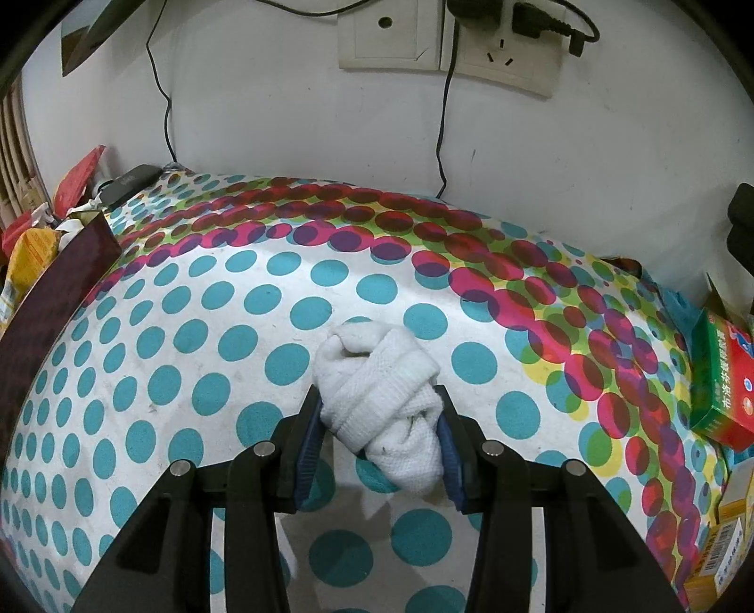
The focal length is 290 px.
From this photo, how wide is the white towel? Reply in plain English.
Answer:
Measured across, the white towel comes to 1.6 in.
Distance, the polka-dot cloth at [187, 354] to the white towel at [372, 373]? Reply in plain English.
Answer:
The actual distance between the polka-dot cloth at [187, 354] and the white towel at [372, 373] is close to 4.5 in.
